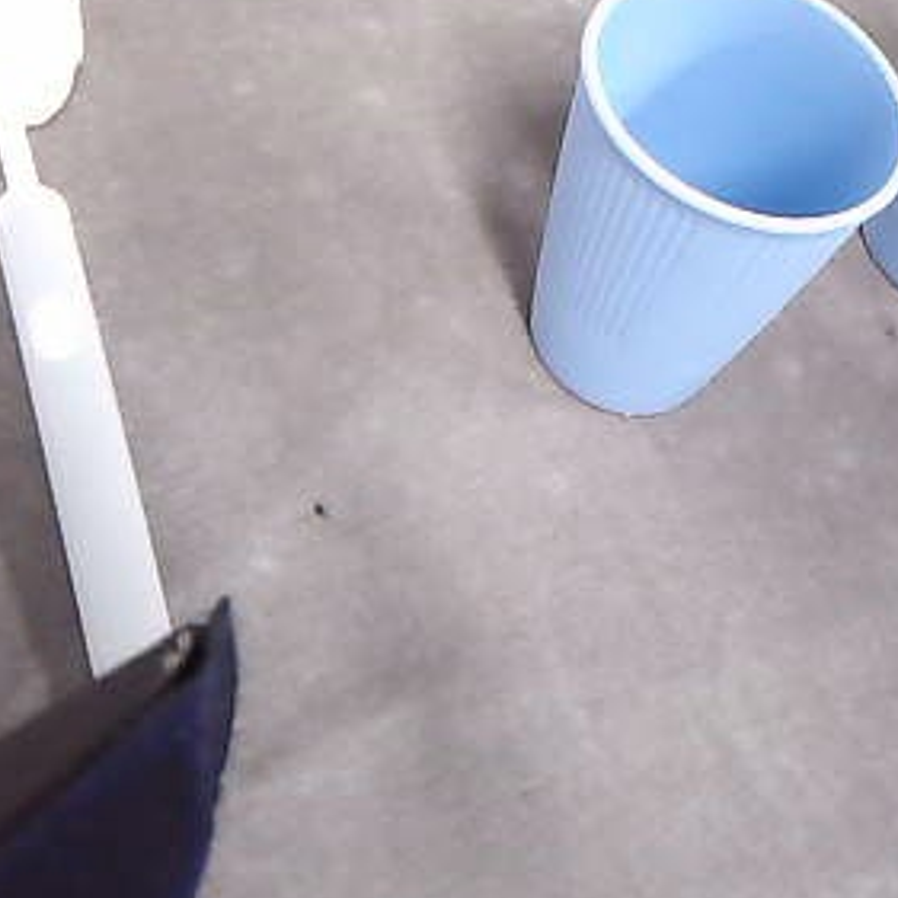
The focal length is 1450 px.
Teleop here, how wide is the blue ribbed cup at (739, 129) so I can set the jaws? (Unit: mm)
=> 72 millimeters.
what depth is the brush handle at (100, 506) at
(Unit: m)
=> 0.337 meters.
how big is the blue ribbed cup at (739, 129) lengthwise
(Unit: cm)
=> 11.5 centimeters.
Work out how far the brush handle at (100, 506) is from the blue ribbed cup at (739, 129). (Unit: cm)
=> 19.3 centimeters.
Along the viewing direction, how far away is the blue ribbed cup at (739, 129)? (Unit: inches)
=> 15.7 inches.
